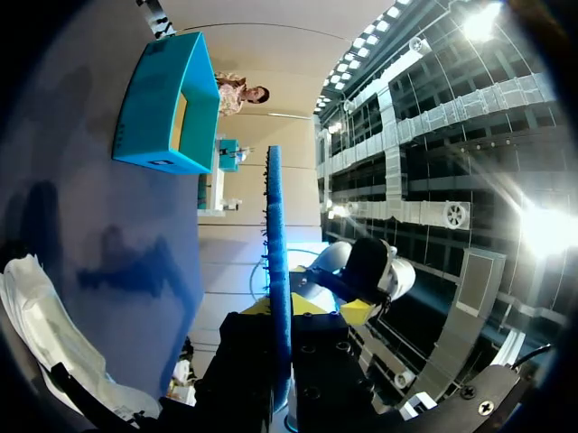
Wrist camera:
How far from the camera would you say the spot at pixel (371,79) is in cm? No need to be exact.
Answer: around 395 centimetres
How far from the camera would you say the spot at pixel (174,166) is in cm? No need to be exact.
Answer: around 42 centimetres
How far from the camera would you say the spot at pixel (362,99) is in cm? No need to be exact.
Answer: around 437 centimetres
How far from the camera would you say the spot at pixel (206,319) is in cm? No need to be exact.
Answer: around 201 centimetres
